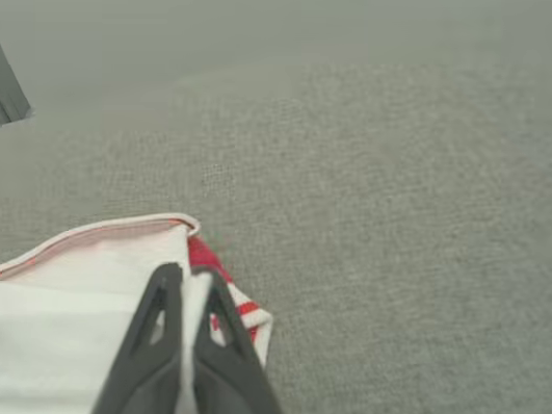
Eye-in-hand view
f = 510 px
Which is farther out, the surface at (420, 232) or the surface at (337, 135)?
surface at (337, 135)
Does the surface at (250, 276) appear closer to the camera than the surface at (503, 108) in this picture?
Yes.
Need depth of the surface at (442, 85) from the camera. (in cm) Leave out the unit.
26.8
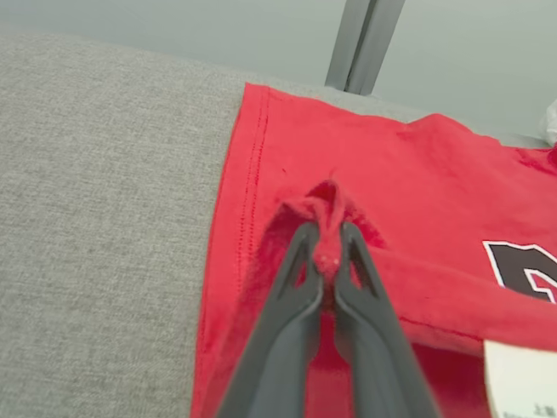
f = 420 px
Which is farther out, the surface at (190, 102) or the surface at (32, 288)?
surface at (190, 102)
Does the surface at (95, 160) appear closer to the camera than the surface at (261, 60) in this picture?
Yes.
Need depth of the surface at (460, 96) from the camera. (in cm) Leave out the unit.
63.8
